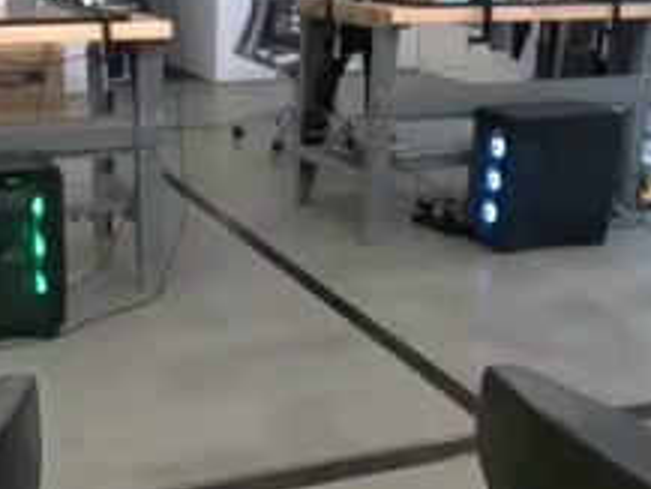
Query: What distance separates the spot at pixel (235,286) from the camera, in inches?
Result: around 120.5 inches
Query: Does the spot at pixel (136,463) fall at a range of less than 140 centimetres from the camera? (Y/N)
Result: N
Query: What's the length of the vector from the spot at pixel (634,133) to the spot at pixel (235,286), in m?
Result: around 1.557 metres
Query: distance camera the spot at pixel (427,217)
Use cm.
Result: around 372.4 centimetres
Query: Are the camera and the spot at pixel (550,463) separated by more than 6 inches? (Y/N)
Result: N
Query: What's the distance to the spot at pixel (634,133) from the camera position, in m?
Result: around 3.627 metres
